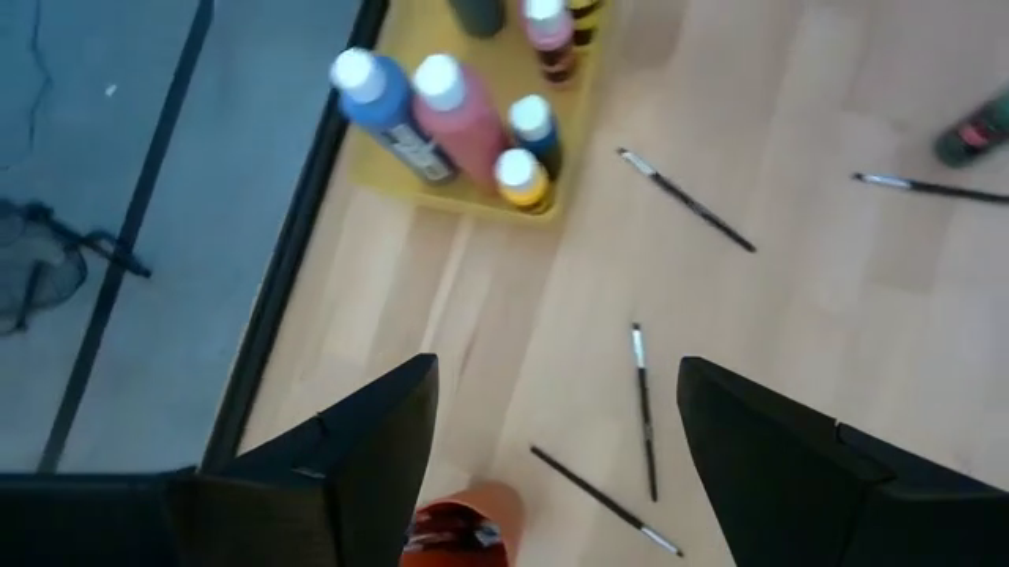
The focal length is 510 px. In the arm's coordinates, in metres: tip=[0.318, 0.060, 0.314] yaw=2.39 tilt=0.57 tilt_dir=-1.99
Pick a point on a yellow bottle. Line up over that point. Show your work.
Yellow bottle: pixel (524, 188)
Going straight down, the gripper lands at: (603, 384)
Gap right in the picture ≈ -0.048 m
Gap up in the picture ≈ 0.137 m
Picture right, in the arm's axes = (cos(yaw), sin(yaw)) = (cos(2.39), sin(2.39)) = (-0.731, 0.683)
Picture up, in the arm's axes = (-sin(yaw), cos(yaw)) = (-0.683, -0.731)
Move = gap right * picture right + gap up * picture up = -0.048 * (-0.731, 0.683) + 0.137 * (-0.683, -0.731) = (-0.058, -0.133) m
New position = tip + move = (0.318, 0.060) + (-0.058, -0.133) = (0.260, -0.073) m
Length of the move = sqrt((-0.058)^2 + (-0.133)^2) = 0.145 m
Already lined up (within 0.02 m)? 0.145 >= 0.02, so no
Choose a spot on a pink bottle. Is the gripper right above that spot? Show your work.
Pink bottle: pixel (453, 104)
Going straight down, the gripper lands at: (603, 384)
Gap right in the picture ≈ -0.083 m
Gap up in the picture ≈ 0.173 m
Picture right, in the arm's axes = (cos(yaw), sin(yaw)) = (cos(2.39), sin(2.39)) = (-0.731, 0.683)
Picture up, in the arm's axes = (-sin(yaw), cos(yaw)) = (-0.683, -0.731)
Move = gap right * picture right + gap up * picture up = -0.083 * (-0.731, 0.683) + 0.173 * (-0.683, -0.731) = (-0.057, -0.183) m
New position = tip + move = (0.318, 0.060) + (-0.057, -0.183) = (0.261, -0.123) m
Length of the move = sqrt((-0.057)^2 + (-0.183)^2) = 0.192 m
Lined up (within 0.02 m)? 0.192 >= 0.02, so no
